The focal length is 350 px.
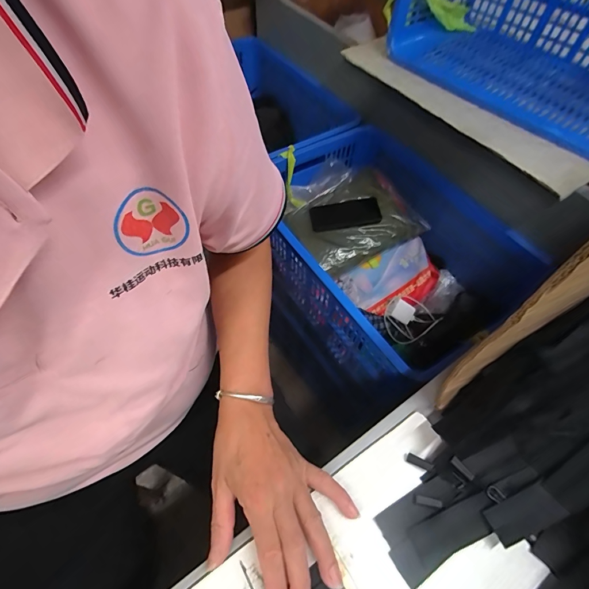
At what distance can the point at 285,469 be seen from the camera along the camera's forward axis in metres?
0.316

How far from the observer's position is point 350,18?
118.4 centimetres

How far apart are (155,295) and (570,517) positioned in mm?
389

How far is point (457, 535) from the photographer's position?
0.309 metres

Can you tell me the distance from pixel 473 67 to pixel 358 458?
0.851 meters

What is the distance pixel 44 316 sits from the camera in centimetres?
20.1

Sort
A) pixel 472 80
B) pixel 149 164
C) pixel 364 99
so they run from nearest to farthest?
pixel 149 164, pixel 472 80, pixel 364 99

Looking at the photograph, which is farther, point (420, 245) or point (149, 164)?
point (420, 245)

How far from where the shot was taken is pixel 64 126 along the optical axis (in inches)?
6.04

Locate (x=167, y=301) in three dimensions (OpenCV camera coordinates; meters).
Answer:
(-0.092, 0.005, 0.254)

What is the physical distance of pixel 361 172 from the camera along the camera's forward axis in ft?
3.070

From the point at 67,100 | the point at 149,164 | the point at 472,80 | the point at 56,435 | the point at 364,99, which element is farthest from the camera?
the point at 364,99

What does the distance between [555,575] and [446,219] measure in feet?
2.268

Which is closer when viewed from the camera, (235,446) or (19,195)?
(19,195)

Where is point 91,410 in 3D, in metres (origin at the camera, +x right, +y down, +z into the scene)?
(-0.156, 0.089, 0.268)

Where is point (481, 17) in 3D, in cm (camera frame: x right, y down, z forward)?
(46.3, -68.6, 86.7)

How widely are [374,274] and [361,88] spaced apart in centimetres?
49.7

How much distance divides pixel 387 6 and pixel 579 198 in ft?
2.020

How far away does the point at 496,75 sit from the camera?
2.595ft

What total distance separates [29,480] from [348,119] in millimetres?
1015

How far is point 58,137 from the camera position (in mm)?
154

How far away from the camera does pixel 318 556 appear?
290 millimetres

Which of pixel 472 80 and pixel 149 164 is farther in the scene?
pixel 472 80
